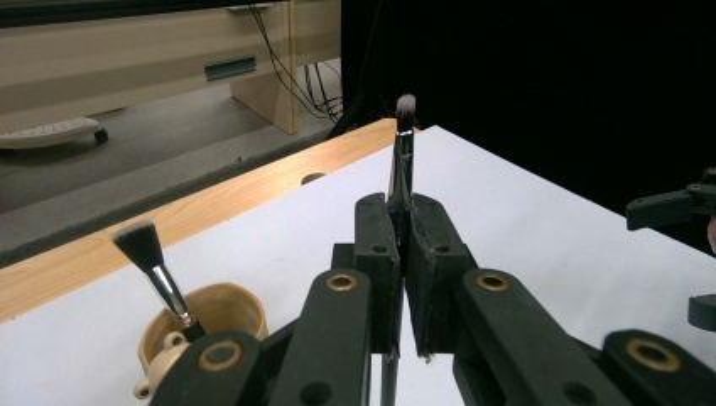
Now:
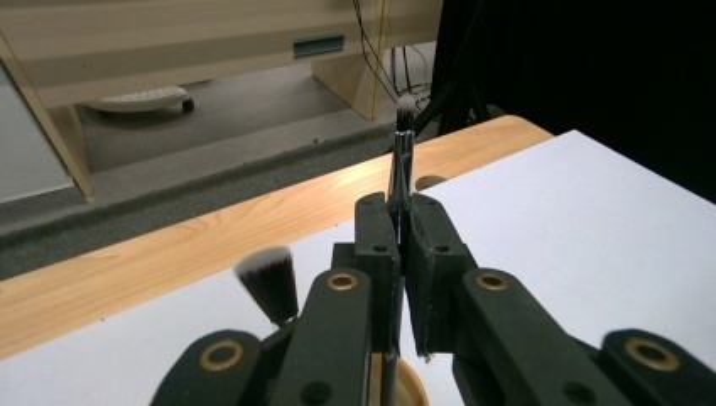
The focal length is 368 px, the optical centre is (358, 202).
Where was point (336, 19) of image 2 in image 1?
[245, 42]
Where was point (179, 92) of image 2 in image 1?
[90, 122]
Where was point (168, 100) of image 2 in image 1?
[77, 132]
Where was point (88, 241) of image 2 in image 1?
out of view
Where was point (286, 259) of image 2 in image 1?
[148, 226]
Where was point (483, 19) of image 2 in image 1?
[380, 35]
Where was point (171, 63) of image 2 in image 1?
[76, 94]
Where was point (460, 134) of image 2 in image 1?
[344, 137]
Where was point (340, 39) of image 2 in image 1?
[251, 61]
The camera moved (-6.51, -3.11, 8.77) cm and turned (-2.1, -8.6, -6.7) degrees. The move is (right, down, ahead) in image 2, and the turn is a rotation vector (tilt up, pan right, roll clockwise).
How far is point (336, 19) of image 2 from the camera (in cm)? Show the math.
Same point in image 1: (245, 42)
Lens distortion: small
Without the rotation = (245, 42) rotated by (2.1, 8.6, 6.7) degrees = (321, 22)
Disparity in x = 321 - 336 = -15 px
Pixels from centre = 321 - 358 = -37 px
Depth = (focal length * move right - pixels from centre * move ahead) / disparity = (368 * (-6.51) - (-37) * 8.77) / (-15) = (-2395.68 - (-324.49)) / (-15) = -2071.19 / (-15) = 138.1 cm
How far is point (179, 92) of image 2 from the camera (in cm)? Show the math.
Same point in image 1: (90, 122)
Lens distortion: small
Without the rotation = (90, 122) rotated by (2.1, 8.6, 6.7) degrees = (175, 90)
Disparity in x = 175 - 179 = -4 px, too small to triangulate
Depth ≈ 162.3 cm
